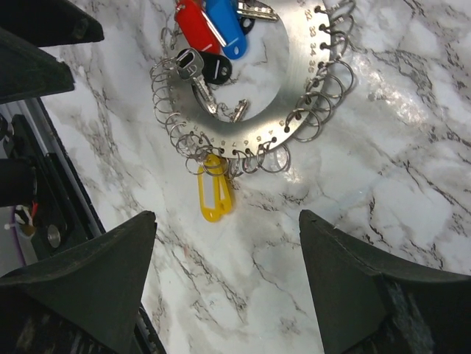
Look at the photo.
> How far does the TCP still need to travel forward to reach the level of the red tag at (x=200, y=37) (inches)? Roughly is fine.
About 6 in.
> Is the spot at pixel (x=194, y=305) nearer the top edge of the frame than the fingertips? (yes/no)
No.
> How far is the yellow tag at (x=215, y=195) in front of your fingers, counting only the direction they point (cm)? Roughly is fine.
6 cm from the fingertips.
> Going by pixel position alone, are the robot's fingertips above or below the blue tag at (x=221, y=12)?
The robot's fingertips appear below the blue tag at (x=221, y=12) in the shot.
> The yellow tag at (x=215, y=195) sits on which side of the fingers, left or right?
The yellow tag at (x=215, y=195)? left.
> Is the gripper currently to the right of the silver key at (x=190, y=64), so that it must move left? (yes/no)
Yes.
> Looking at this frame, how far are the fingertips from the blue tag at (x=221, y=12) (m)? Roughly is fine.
That's about 0.15 m.
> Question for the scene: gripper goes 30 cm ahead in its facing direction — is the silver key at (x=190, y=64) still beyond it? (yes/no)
No.
